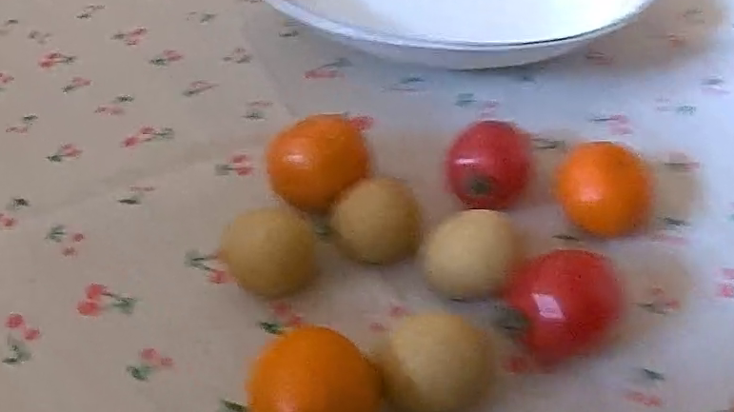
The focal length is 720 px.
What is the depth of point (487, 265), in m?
0.201
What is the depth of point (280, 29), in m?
0.300
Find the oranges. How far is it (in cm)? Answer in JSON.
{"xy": [314, 396], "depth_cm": 16.4}
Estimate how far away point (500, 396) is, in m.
0.198
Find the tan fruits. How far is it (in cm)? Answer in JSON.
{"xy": [438, 362], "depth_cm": 17.5}
